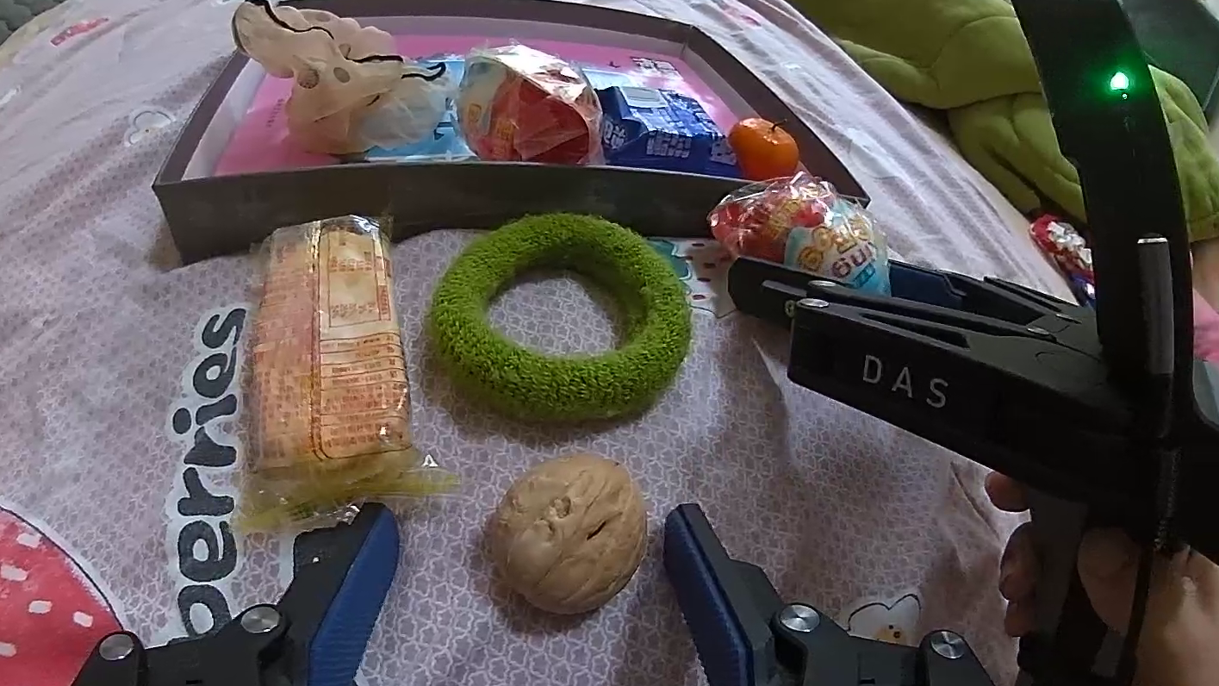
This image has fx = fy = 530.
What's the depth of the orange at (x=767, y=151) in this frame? The camera is 22.3 centimeters from the orange at (x=767, y=151).
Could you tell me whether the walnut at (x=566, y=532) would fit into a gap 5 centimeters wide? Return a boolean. True
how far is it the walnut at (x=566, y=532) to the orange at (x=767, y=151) Estimated: 21.4 centimeters.
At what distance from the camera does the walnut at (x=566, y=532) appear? Maybe 9.9 centimeters.
